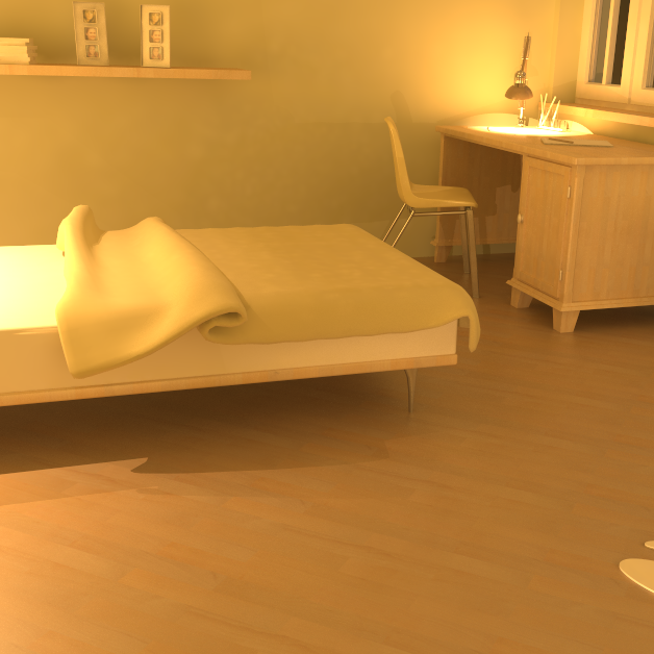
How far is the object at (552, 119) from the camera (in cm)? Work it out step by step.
Edges: (537, 126), (570, 126)
Actual size ≈ 17.3 cm
Size in the image = 570 - 537 = 33 px
Focal length ≈ 920 px
Depth = focal length × actual size / size in the image = 920 × 17.3 / 33 = 482.3 cm
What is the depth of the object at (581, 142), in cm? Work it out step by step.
Edges: (541, 140), (611, 144)
Actual size ≈ 31.4 cm
Size in the image = √((611 - 541)² + (144 - 140)²) = 70 px
Depth = focal length × actual size / size in the image = 920 × 31.4 / 70 = 412.7 cm
